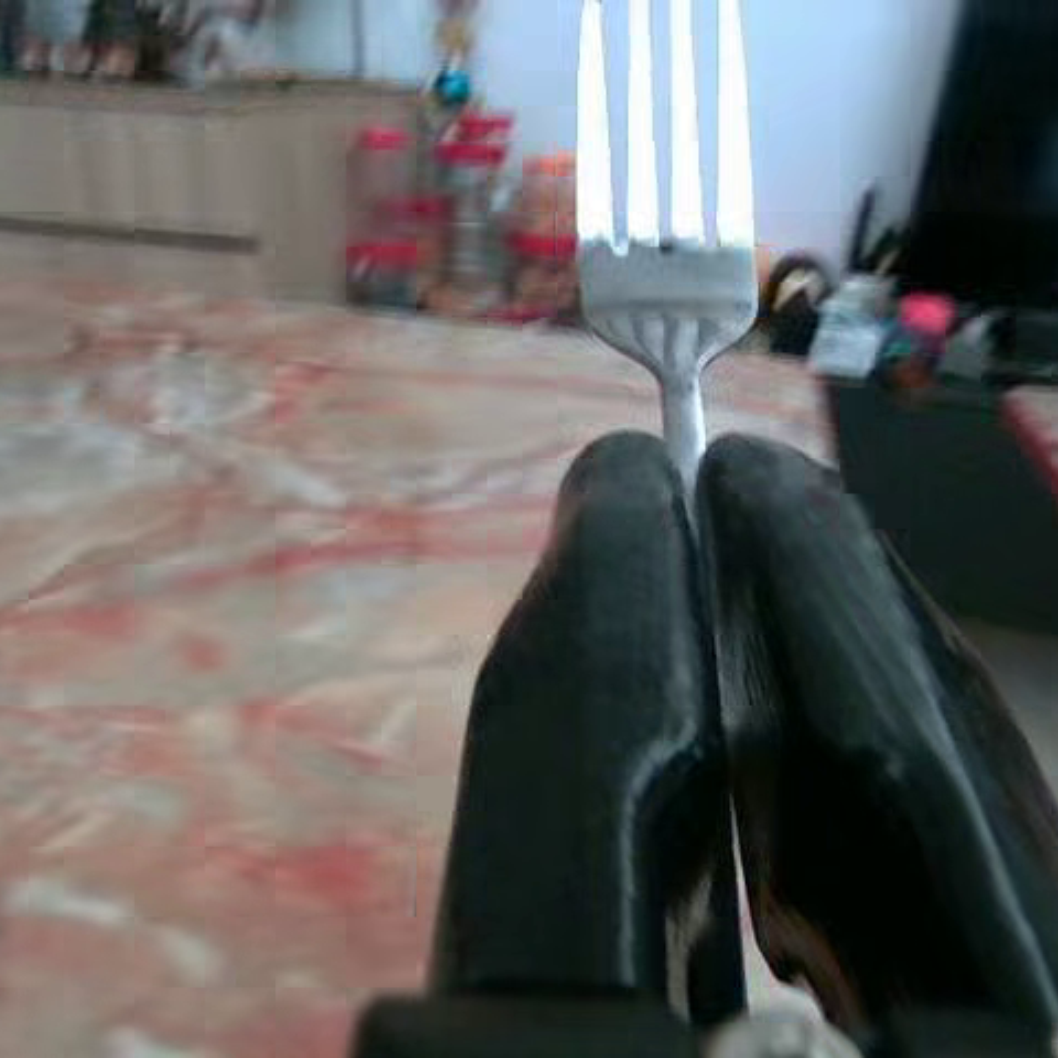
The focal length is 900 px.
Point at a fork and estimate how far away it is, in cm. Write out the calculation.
Position in the image: (673, 298)
Opposite edges: (580, 250), (751, 243)
Apparent size = √((751 − 580)² + (250 − 243)²) = 171 px
Physical size ≈ 2.3 cm
Depth = focal length × physical size ÷ apparent size = 900 × 2.3 ÷ 171 = 12.1 cm
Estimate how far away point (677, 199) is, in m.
0.12
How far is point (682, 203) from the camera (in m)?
0.12
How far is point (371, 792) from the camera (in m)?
0.28
